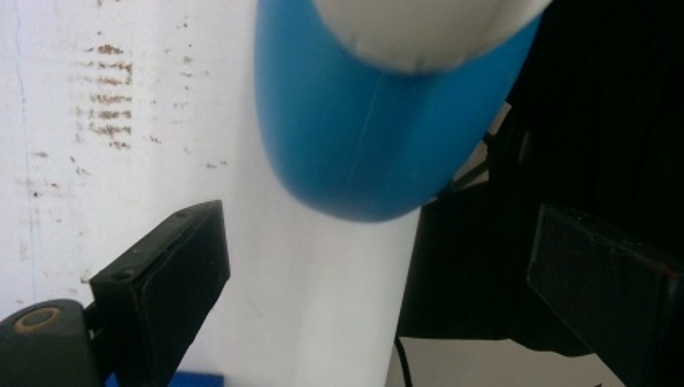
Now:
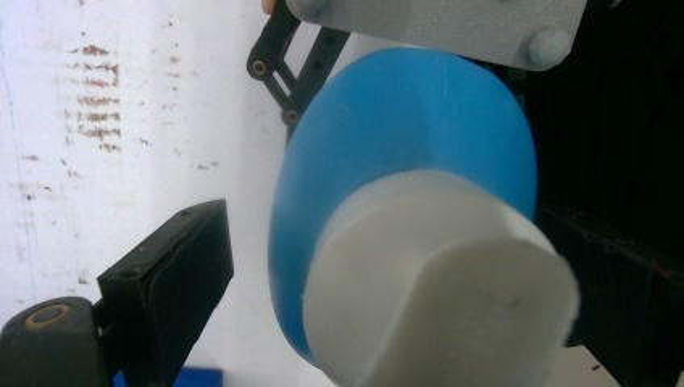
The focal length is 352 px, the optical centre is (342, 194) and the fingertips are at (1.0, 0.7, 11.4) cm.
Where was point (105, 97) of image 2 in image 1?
[118, 95]
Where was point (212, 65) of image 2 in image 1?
[224, 65]
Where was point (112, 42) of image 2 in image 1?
[127, 42]
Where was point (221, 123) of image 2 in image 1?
[232, 122]
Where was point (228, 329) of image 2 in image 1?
[231, 333]
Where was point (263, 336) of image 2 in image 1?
[267, 339]
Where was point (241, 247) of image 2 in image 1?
[247, 247]
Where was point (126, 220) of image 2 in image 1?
[132, 218]
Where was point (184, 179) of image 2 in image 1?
[193, 178]
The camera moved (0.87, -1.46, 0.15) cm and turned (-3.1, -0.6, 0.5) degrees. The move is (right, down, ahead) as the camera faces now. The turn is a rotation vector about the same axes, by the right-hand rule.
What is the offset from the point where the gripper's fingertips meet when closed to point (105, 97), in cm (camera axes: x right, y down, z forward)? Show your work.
Match in image 1: (118, 95)
Lens distortion: small
With the camera's turn undone = (118, 95) rotated by (3.1, 0.6, -0.5) degrees = (119, 77)
Shift in y = 77 - 97 = -20 px
Pixels from centre = 77 - 194 = -117 px
Depth = (focal length · move down - pixels from centre · move ahead) / shift = (352 · (-1.46) - (-117) · 0.15) / (-20) = (-513.92 - (-17.55)) / (-20) = -496.37 / (-20) = 24.8 cm
Right of the camera ≈ -16.9 cm
Down from the camera ≈ -6.9 cm
From the fingertips = (right, down, depth) - fingertips = (-16.9, -6.9, 24.8) - (1.0, 0.7, 11.4) = (-17.9, -7.6, 13.4) cm
Would closing now pinch that exact spot? no
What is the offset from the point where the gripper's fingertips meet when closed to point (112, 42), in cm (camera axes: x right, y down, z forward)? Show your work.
Match in image 1: (127, 42)
Lens distortion: small
With the camera's turn undone = (127, 42) rotated by (3.1, 0.6, -0.5) degrees = (125, 22)
Shift in y = 22 - 42 = -20 px
Pixels from centre = 22 - 194 = -172 px
Depth = (focal length · move down - pixels from centre · move ahead) / shift = (352 · (-1.46) - (-172) · 0.15) / (-20) = (-513.92 - (-25.8)) / (-20) = -488.12 / (-20) = 24.4 cm
Right of the camera ≈ -16.2 cm
Down from the camera ≈ -10.7 cm
From the fingertips = (right, down, depth) - fingertips = (-16.2, -10.7, 24.4) - (1.0, 0.7, 11.4) = (-17.2, -11.4, 13.0) cm
Would closing now pinch that exact spot? no
